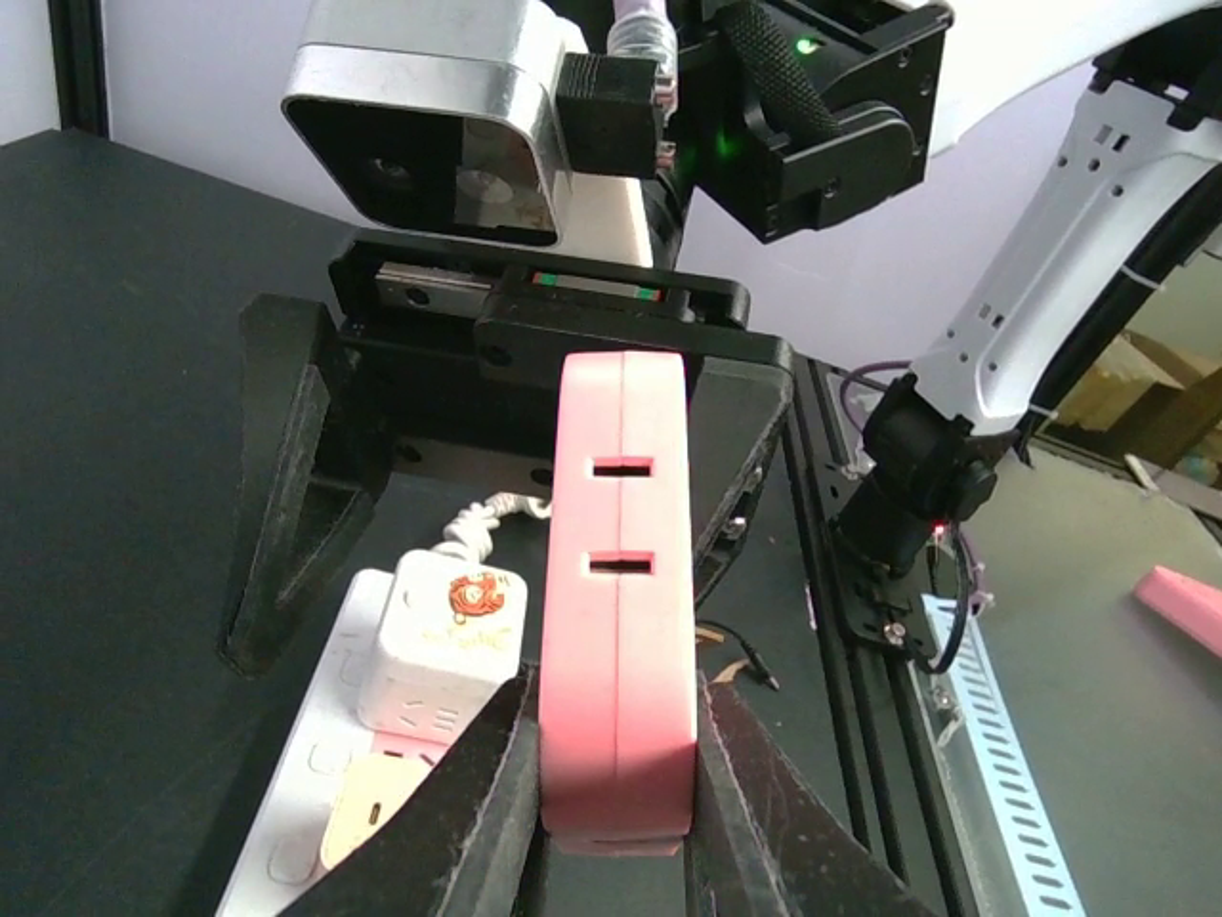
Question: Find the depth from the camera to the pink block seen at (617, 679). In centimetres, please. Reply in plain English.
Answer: Seen from the camera, the pink block seen at (617, 679) lies at a depth of 7.8 cm.

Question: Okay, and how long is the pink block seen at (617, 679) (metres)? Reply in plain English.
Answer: Taking its longest dimension, the pink block seen at (617, 679) measures about 0.062 m.

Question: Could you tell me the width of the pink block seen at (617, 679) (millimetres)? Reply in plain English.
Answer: In reality, the pink block seen at (617, 679) is 16 mm wide.

